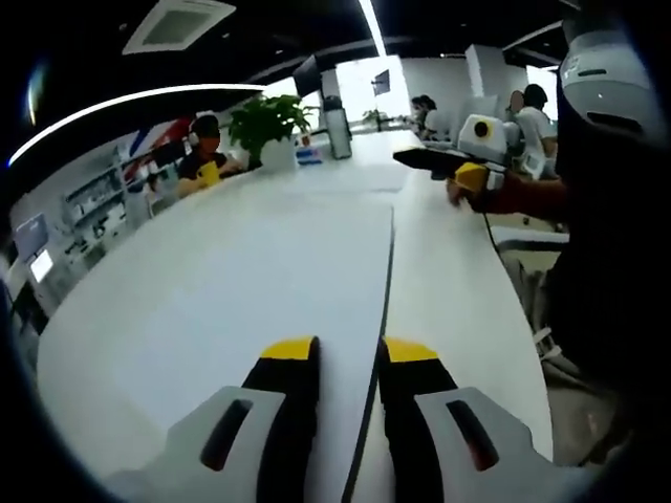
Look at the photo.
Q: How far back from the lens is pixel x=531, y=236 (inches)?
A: 13.4 inches
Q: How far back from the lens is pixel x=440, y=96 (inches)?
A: 157.4 inches
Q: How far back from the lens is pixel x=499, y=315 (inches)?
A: 4.9 inches
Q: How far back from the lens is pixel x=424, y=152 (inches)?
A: 9.3 inches
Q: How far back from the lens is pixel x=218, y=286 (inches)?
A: 7.4 inches
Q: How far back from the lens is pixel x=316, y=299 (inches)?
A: 6.0 inches
